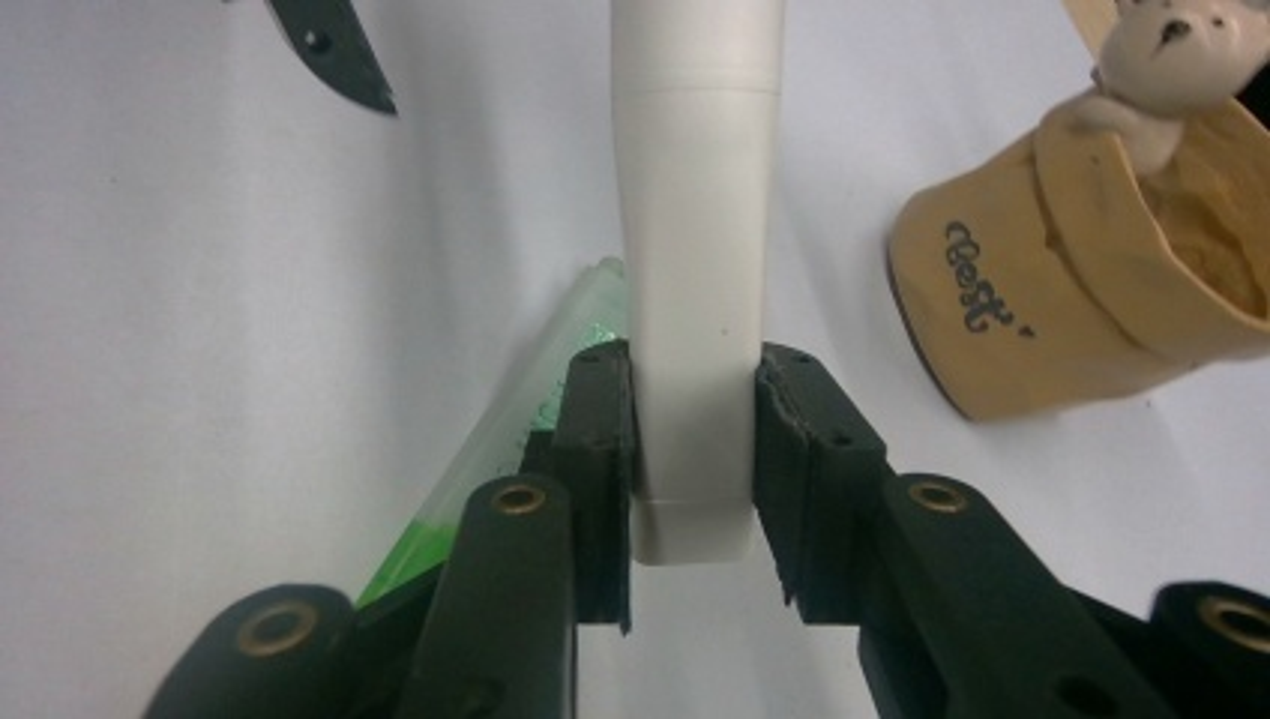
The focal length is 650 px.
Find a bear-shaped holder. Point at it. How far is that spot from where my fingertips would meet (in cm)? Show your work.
Where the fingertips would meet: at (685, 396), depth ≈ 11.2 cm
Bear-shaped holder: at (1076, 265), depth ≈ 15.4 cm
Forward = object depth − fingertip depth = 15.4 − 11.2 = 4.2 cm
Right of the fingertips ≈ 9.7 cm
Down from the fingertips ≈ -2.9 cm
Total distance = √(forward² + right² + down²) = √(4.2² + 9.7² + (-2.9)²) = 11.0 cm
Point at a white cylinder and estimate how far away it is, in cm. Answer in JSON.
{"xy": [693, 46], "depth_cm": 7.4}
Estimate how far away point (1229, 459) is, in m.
0.23
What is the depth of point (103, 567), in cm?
12.4
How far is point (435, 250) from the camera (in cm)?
17.2
